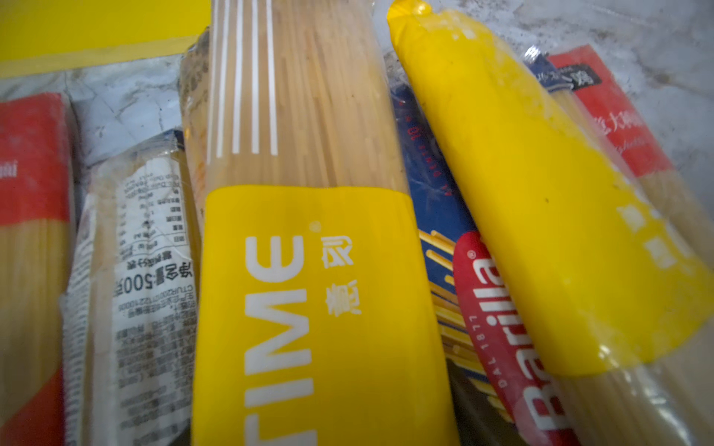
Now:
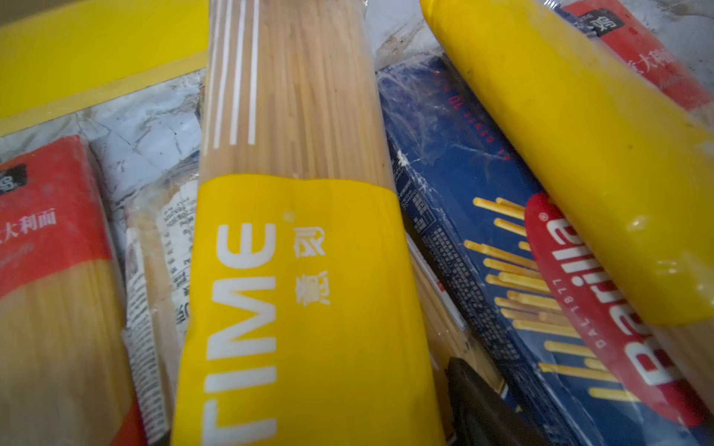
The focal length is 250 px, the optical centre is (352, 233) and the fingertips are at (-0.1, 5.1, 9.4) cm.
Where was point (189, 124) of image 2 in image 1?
[176, 102]
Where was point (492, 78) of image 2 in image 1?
[440, 114]
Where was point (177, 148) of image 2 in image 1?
[160, 124]
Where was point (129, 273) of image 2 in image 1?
[80, 238]
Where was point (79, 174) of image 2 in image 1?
[52, 132]
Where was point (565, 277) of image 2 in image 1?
[481, 315]
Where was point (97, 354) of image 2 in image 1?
[31, 315]
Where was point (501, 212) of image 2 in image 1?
[434, 244]
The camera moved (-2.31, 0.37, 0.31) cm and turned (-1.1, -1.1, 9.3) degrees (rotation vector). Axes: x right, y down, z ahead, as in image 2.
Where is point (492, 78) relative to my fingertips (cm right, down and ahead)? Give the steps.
Same point in image 1: (440, 114)
Lens distortion: small
Corrected for the turn = (440, 114) rotated by (1.1, 1.1, -9.3) degrees = (425, 94)
Parallax in x = 425 - 492 = -67 px
Pixels from centre = 425 - 352 = 73 px
Depth = (focal length × move right - pixels from centre × move ahead) / parallax = (250 × (-2.31) - 73 × 0.31) / (-67) = (-577.5 - 22.63) / (-67) = -600.13 / (-67) = 9.0 cm
Right of the camera ≈ 5.1 cm
Down from the camera ≈ -5.2 cm
From the fingertips = (right, down, depth) - fingertips = (5.1, -5.2, 9.0) - (-0.1, 5.1, 9.4) = (5.2, -10.3, -0.4) cm
Between the fingers? no
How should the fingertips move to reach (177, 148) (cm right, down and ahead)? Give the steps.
Same point in image 1: (160, 124)
Lens distortion: small
Corrected for the turn = (160, 124) rotated by (1.1, 1.1, -9.3) degrees = (151, 152)
Parallax in x = 151 - 177 = -26 px
Pixels from centre = 151 - 352 = -201 px
Depth = (focal length × move right - pixels from centre × move ahead) / parallax = (250 × (-2.31) - (-201) × 0.31) / (-26) = (-577.5 - (-62.31)) / (-26) = -515.19 / (-26) = 19.8 cm
Right of the camera ≈ -13.9 cm
Down from the camera ≈ -6.3 cm
From the fingertips = (right, down, depth) - fingertips = (-13.9, -6.3, 19.8) - (-0.1, 5.1, 9.4) = (-13.8, -11.4, 10.4) cm
Between the fingers? no
